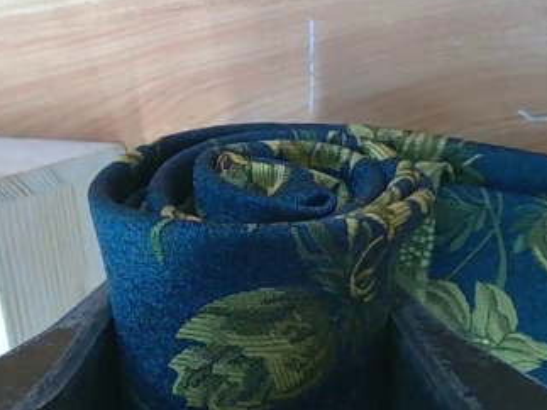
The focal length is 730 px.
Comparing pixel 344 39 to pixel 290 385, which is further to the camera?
pixel 344 39

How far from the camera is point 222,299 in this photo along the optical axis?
0.10 m

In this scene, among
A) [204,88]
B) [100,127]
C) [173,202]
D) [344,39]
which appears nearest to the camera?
[173,202]

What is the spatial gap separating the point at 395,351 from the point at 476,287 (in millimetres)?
50

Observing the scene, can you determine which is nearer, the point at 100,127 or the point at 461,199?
the point at 461,199

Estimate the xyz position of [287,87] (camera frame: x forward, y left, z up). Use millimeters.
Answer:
(189, -3, 30)

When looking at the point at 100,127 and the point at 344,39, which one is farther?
the point at 100,127

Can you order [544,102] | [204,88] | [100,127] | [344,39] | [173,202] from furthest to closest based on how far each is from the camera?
[100,127], [204,88], [344,39], [544,102], [173,202]

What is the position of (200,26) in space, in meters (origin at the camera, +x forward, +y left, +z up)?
(0.200, 0.020, 0.049)

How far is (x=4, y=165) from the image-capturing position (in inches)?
8.31

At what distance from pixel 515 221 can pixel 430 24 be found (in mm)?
47

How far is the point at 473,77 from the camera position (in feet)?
0.53

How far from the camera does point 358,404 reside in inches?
4.33

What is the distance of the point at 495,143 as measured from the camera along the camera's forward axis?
6.38 inches

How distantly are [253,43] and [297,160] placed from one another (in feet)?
0.22

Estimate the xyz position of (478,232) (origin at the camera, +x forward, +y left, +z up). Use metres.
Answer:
(0.154, -0.043, -0.006)

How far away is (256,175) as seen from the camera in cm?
12.5

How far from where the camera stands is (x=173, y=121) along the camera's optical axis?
0.705 ft

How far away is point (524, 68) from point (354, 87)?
0.134 ft

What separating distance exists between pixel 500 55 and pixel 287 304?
3.45 inches

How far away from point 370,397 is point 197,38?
0.12 meters

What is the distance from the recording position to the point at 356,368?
0.11 meters

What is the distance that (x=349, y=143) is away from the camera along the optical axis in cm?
14.0
